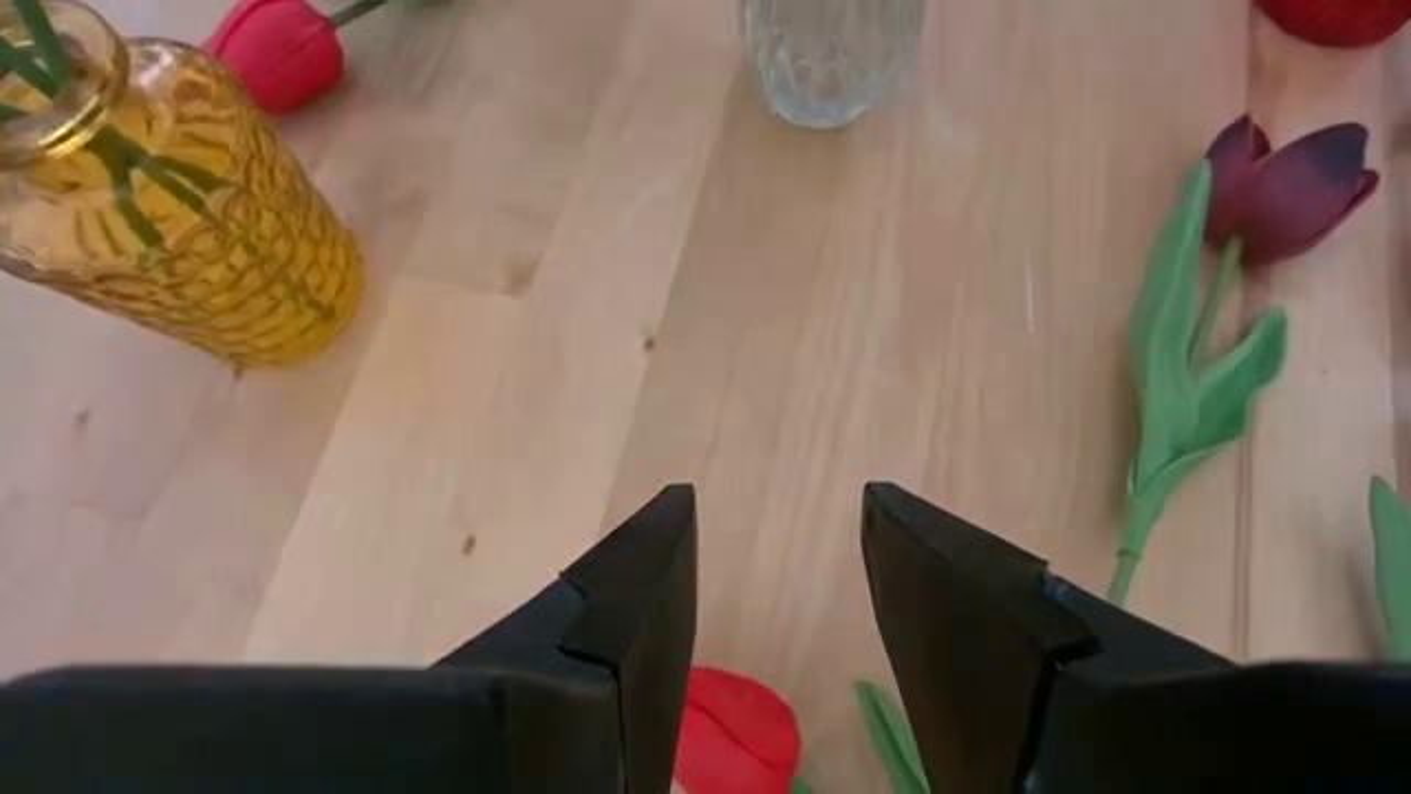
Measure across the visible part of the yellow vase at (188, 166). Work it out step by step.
True size ~ 6.8 cm
Edge pixels: (130, 315), (226, 71)
Size in the image = sqrt((226 - 130)**2 + (315 - 71)**2) = 262 px
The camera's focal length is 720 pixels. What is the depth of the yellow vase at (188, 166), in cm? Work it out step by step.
Depth = focal length * true size / size in the image = 720 * 6.8 / 262 = 18.7 cm
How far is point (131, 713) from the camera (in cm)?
3.5
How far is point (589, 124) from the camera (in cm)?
26.6
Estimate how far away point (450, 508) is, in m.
0.220
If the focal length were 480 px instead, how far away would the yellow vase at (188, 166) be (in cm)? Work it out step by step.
Depth = focal length * true size / size in the image = 480 * 6.8 / 262 = 12.5 cm
